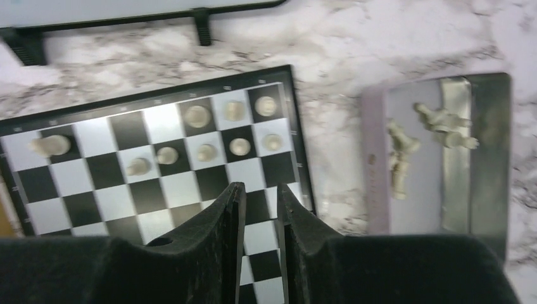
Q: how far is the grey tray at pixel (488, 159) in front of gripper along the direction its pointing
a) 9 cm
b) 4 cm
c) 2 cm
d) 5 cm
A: a)
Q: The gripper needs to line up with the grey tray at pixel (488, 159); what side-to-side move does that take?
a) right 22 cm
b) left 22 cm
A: a)
